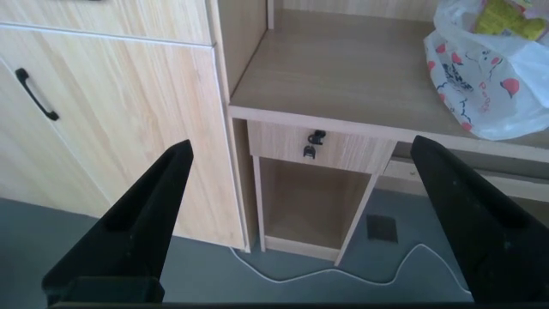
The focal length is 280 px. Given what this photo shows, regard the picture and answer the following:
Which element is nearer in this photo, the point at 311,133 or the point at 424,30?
the point at 311,133

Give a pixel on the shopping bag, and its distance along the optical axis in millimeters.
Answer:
(485, 77), 427 millimeters

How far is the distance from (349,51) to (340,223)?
569mm

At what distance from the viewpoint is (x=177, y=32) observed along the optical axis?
416mm

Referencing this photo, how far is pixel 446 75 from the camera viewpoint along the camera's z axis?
1.611 feet

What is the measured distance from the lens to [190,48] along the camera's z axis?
1.418 feet

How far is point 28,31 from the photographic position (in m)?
0.460

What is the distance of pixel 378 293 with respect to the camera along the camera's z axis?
3.038 ft

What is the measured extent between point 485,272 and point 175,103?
0.520 meters

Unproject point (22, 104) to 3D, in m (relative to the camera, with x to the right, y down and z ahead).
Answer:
(-0.540, -0.122, 0.597)

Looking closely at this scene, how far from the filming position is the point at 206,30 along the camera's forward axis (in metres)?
0.406

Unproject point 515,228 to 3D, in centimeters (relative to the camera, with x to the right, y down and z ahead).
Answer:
(6.8, 1.9, 7.9)

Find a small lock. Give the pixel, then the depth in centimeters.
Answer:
(316, 140), 51.7 centimeters

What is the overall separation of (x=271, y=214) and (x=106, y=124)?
57.7cm

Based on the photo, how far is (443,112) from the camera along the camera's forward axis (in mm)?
498

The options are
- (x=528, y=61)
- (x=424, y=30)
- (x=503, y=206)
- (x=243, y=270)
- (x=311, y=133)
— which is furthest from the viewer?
(x=243, y=270)

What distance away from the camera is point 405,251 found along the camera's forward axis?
3.315 ft

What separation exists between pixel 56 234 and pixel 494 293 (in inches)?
51.53

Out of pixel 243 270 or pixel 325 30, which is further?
pixel 243 270
